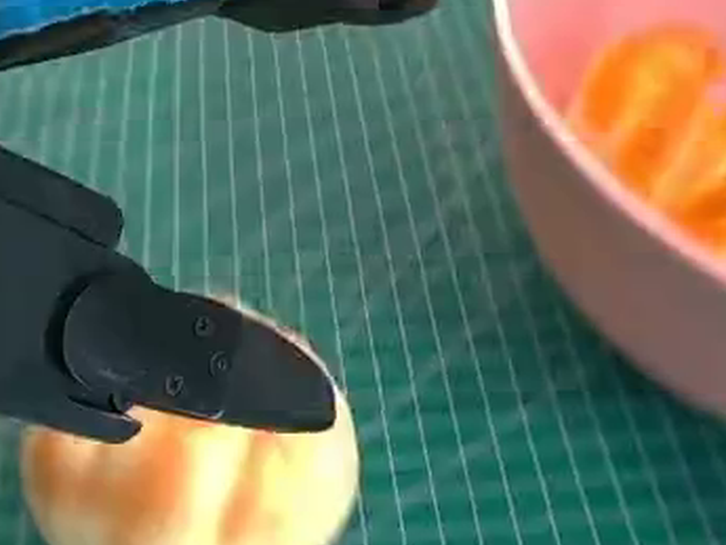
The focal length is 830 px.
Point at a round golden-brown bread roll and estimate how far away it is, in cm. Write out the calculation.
Position in the image: (194, 512)
Edge pixels: (39, 530), (356, 475)
Span in pixels = sqrt((356 - 39)**2 + (530 - 475)**2) = 322 px
Physical span ~ 7.2 cm
Depth = focal length * physical span / span in pixels = 830 * 7.2 / 322 = 18.6 cm
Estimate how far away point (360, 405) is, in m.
0.236
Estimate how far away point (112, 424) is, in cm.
9.8
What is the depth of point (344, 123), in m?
0.311
